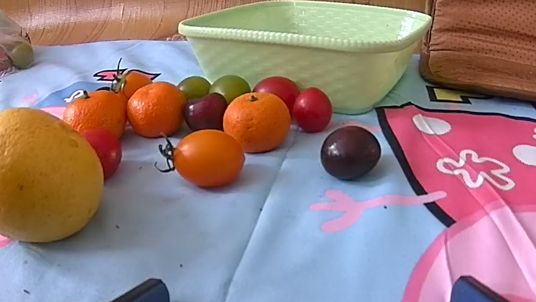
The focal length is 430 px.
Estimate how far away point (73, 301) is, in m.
0.150
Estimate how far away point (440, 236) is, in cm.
18.2
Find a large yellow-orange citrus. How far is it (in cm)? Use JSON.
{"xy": [35, 175], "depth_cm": 15.1}
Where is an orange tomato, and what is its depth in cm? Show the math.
Position in the image: (208, 157)
Opposite edges: (173, 159), (244, 159)
Size in pixels = 244 − 173 = 71 px
Real size ≈ 3.6 cm
Depth = focal length × real size ÷ size in pixels = 430 × 3.6 ÷ 71 = 21.8 cm
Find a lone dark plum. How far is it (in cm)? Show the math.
Position in the image: (351, 152)
Opposite edges: (329, 174), (370, 132)
Size in pixels = √((370 − 329)² + (174 − 132)²) = 59 px
Real size ≈ 3.0 cm
Depth = focal length × real size ÷ size in pixels = 430 × 3.0 ÷ 59 = 21.9 cm
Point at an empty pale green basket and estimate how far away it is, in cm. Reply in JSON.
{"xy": [308, 57], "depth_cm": 26.6}
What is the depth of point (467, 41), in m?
0.439
